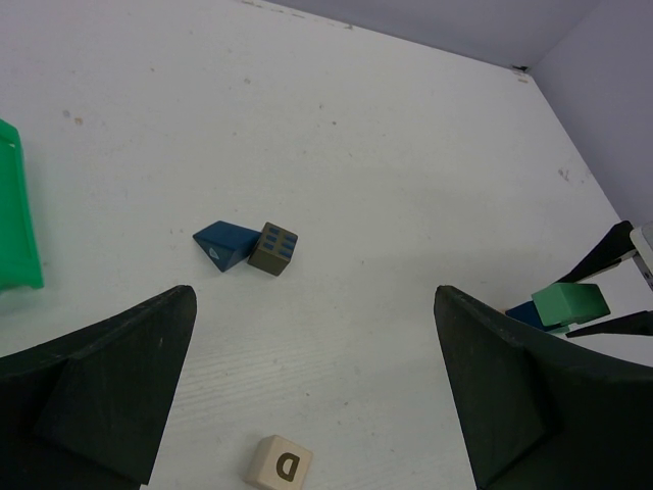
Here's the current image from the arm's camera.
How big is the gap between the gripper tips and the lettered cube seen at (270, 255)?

17.8 centimeters

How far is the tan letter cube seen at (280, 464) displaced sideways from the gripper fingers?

2.5 centimeters left

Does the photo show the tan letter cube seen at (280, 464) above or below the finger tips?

below

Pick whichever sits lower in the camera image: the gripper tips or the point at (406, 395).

the point at (406, 395)

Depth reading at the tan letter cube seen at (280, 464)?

24.9 centimeters

